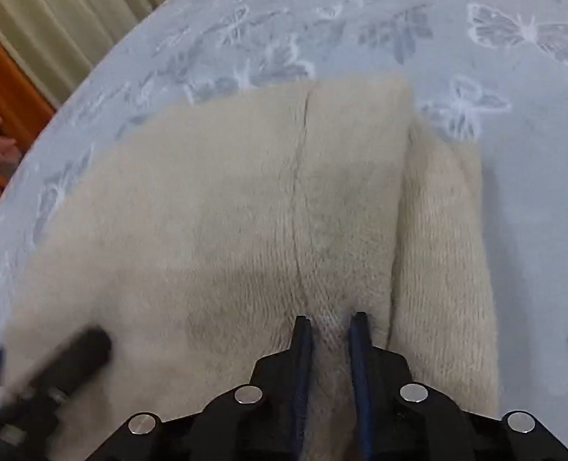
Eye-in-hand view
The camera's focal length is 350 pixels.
<question>How far is pixel (153, 178) from me, looking through this camera?</question>
<answer>About 6.7 inches.</answer>
<question>Say the depth of pixel (381, 57).</question>
<answer>About 10.4 inches.</answer>
<question>What's the range from the camera to pixel (529, 392)?</question>
<answer>About 4.1 inches.</answer>
